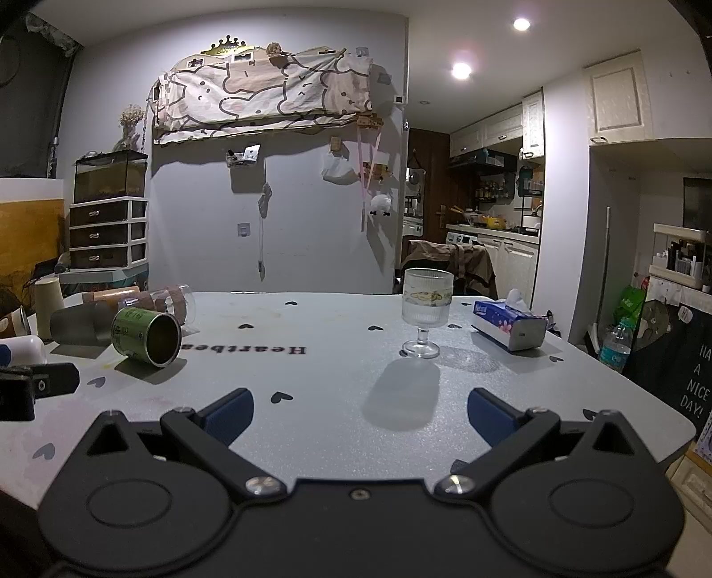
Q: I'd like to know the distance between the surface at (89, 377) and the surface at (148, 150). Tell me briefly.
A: roughly 50.5 inches
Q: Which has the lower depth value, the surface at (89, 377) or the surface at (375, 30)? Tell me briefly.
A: It looks like the surface at (89, 377) is nearer.
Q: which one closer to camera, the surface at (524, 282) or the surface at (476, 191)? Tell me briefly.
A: The surface at (524, 282) is in front.
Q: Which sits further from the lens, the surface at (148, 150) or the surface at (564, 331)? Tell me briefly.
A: It would be the surface at (564, 331).
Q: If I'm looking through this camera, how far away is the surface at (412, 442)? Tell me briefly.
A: The depth is 11.5 inches.
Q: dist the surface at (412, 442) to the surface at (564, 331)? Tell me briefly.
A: ~71.0 inches
